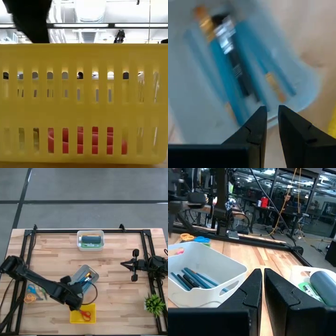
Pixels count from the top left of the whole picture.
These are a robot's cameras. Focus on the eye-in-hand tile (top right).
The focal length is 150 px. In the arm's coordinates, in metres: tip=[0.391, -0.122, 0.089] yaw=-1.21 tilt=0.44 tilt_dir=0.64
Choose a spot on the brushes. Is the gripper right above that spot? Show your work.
Brushes: pixel (229, 70)
Spot straight below the gripper: (275, 104)
Error right in the picture: about -0.061 m
Error up in the picture: about 0.047 m
Picture right, in the arm's axes = (cos(yaw), sin(yaw)) = (cos(-1.21), sin(-1.21)) = (0.353, -0.936)
Picture up, in the arm's axes = (-sin(yaw), cos(yaw)) = (0.936, 0.353)
Move = error right * picture right + error up * picture up = -0.061 * (0.353, -0.936) + 0.047 * (0.936, 0.353) = (0.022, 0.074) m
Goal = tip + move = (0.391, -0.122) + (0.022, 0.074) = (0.413, -0.048) m
Distance to move = sqrt(0.022^2 + 0.074^2) = 0.077 m
Lined up (within 0.02 m)? 0.077 >= 0.02, so no
